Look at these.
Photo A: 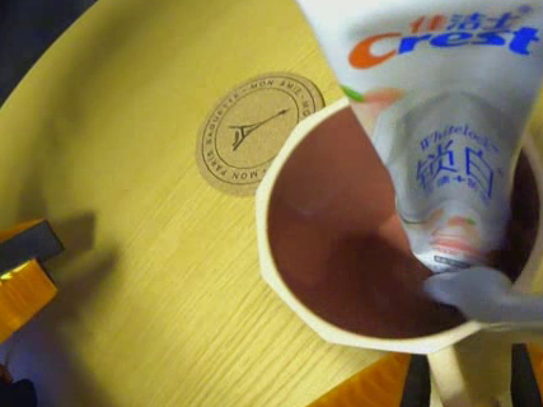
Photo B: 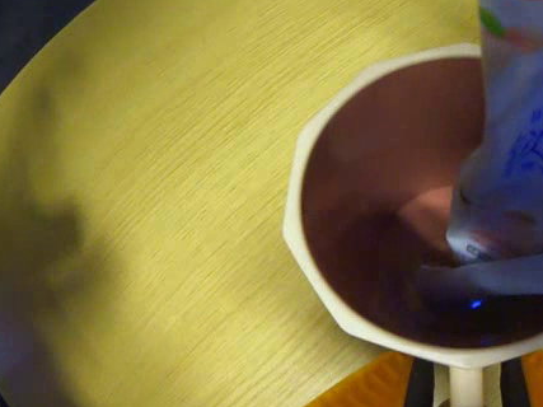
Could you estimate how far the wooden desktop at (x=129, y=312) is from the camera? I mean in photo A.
26.7 centimetres
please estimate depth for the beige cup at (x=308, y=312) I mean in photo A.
10.4 centimetres
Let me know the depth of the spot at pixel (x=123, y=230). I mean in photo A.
29.3 centimetres
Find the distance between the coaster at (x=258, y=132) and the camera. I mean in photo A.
25.9 centimetres
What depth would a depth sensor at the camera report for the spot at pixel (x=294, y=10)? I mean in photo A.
29.4 centimetres
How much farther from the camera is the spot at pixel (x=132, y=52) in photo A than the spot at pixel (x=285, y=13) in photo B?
12.2 centimetres
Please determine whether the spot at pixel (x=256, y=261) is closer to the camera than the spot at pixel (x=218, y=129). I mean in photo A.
Yep
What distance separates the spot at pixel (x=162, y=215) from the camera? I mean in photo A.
27.7 centimetres
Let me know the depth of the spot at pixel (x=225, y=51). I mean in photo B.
28.2 centimetres
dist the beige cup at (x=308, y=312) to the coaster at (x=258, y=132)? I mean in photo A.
17.5 centimetres
